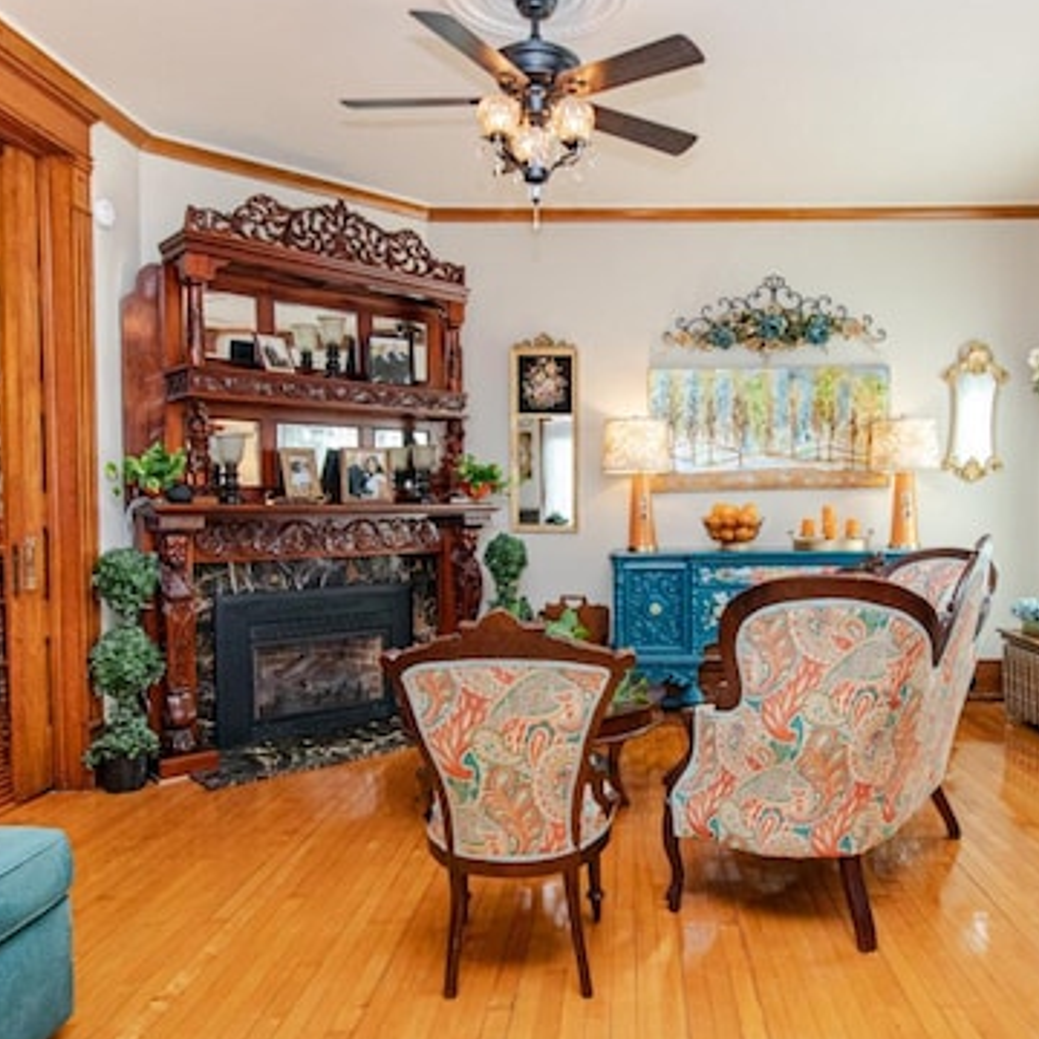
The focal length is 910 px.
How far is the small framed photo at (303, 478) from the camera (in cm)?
486.3
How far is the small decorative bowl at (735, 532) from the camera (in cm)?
554.7
